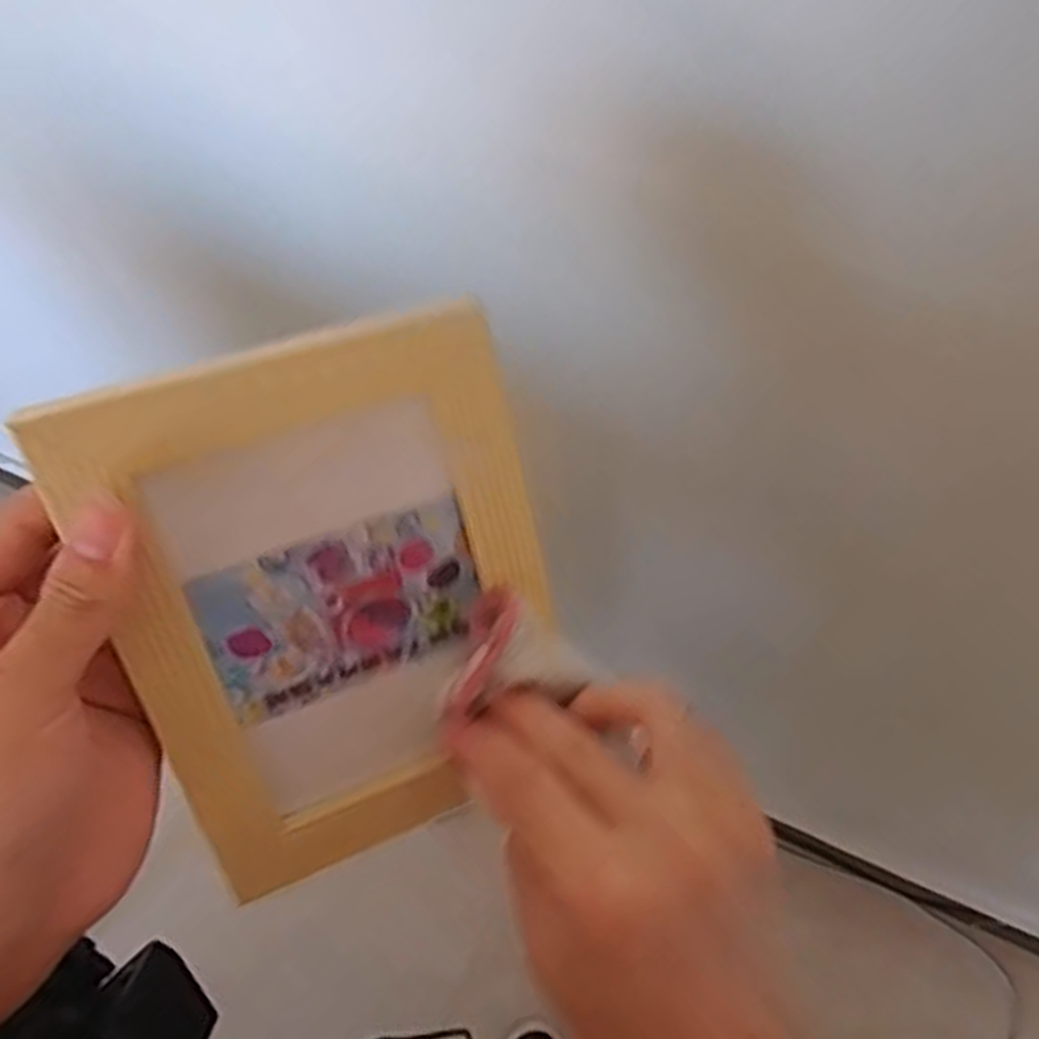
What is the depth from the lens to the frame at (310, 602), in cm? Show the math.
Opposite edges: (236, 354), (447, 813)
Physical size across the view ≈ 14.7 cm
Size in the image = sqrt((447 - 236)^2 + (813 - 354)^2) = 505 px
Focal length ≈ 920 px
Depth = focal length * physical size / size in the image = 920 * 14.7 / 505 = 26.8 cm
